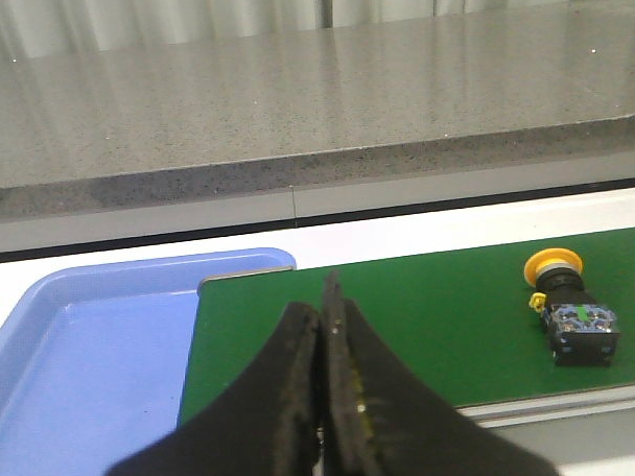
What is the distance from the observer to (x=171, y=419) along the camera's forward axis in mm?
397

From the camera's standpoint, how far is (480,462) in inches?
2.44

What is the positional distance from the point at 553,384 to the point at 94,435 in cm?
32.2

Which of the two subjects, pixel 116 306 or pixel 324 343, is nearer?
pixel 324 343

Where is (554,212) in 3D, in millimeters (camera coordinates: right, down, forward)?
(271, -30, 588)

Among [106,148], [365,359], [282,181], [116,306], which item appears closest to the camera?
[365,359]

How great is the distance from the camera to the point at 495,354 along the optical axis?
33.3 cm

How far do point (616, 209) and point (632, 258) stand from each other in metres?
0.210

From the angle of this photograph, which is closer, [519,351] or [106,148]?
[519,351]

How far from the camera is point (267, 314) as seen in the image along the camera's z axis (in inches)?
15.23

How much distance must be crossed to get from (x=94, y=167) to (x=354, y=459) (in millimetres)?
578

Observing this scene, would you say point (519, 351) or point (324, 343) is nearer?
point (324, 343)

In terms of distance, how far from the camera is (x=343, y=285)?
404mm

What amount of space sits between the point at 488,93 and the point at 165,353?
1.700 ft

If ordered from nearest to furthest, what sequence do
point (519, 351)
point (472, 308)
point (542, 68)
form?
point (519, 351) → point (472, 308) → point (542, 68)

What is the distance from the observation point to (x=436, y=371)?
32.8 cm

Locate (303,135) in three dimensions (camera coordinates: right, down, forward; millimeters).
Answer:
(-17, -124, 610)

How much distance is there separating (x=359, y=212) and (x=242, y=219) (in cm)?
14.1

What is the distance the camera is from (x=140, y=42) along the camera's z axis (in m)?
1.111

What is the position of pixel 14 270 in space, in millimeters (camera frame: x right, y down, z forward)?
(-341, 37, 584)

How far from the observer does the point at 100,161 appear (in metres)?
0.588

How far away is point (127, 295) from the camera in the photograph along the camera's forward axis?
52.2cm

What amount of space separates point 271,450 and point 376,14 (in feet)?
3.982
